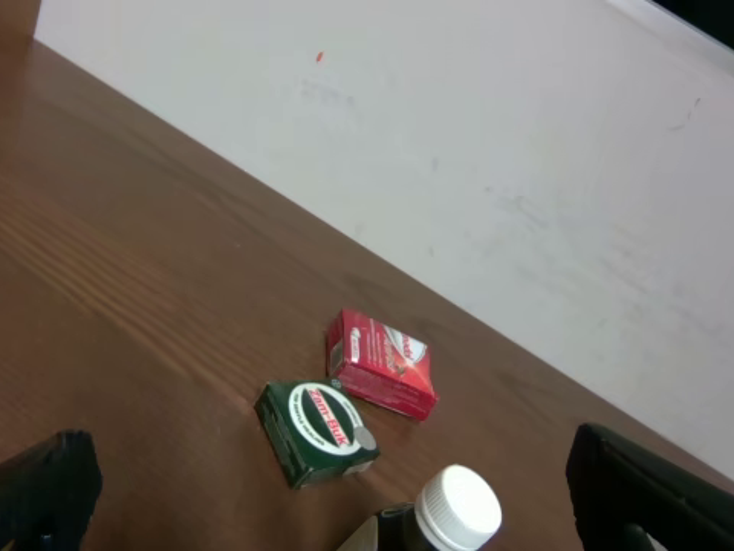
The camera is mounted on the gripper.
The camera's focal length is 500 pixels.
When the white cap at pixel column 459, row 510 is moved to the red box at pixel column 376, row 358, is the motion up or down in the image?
up
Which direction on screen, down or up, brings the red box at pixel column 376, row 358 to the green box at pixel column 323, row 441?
down
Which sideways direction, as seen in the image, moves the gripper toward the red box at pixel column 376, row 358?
right
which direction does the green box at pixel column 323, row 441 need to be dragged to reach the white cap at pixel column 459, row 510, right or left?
right
